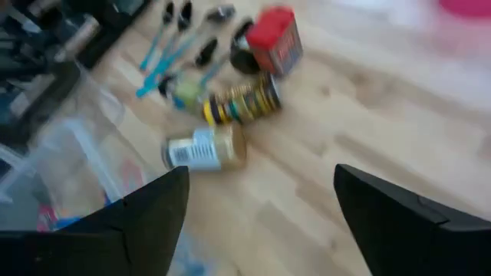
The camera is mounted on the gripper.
how far do the fingers have to go forward to get to the red flip-top lid at pixel (277,16)
(Unit: inches)
Roughly 10.8 inches ahead of the tips.
In this wrist-cam shot, is the red flip-top lid at pixel (277,16) right of the fingers? Return a boolean.
true
Looking at the wrist camera feed, what's the up/down separation between the red flip-top lid at pixel (277,16) and the gripper's pointing line in inches?
Offset is 3.6 inches up.
